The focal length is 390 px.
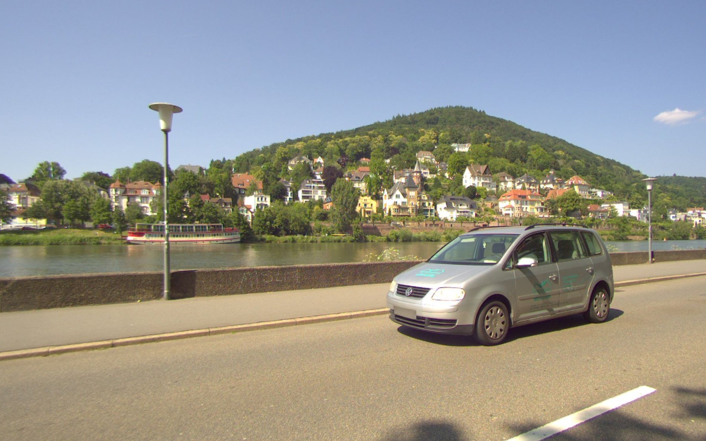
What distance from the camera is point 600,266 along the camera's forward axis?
6.81 meters

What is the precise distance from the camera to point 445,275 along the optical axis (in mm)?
6328

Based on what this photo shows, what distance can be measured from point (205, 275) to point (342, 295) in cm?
309

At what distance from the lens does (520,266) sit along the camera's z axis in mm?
5779

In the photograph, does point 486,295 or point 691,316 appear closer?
point 486,295

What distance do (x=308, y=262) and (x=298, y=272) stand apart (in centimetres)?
38

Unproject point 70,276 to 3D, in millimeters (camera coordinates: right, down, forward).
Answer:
(-5405, 1042, 7505)

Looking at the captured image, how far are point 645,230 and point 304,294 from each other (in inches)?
735

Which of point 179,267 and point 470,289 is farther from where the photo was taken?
point 179,267

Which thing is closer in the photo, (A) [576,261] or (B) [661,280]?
(A) [576,261]

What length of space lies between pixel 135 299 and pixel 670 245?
91.9 ft

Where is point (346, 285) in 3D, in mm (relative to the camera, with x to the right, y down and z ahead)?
(-180, 1668, 10442)

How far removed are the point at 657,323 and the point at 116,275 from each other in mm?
9871

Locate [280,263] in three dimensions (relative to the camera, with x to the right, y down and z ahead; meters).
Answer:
(-1.86, 1.05, 9.98)

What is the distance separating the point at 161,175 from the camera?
8220 mm

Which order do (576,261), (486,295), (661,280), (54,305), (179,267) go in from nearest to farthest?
(486,295), (576,261), (54,305), (179,267), (661,280)

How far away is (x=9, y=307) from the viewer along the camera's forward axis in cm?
704

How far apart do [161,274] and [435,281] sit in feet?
18.7

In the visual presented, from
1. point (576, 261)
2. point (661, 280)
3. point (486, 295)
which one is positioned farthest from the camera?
point (661, 280)

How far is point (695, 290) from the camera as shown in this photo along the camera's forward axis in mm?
10374

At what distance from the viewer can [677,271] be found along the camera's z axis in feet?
47.4

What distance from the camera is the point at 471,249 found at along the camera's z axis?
24.1 ft

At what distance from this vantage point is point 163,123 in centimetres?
826
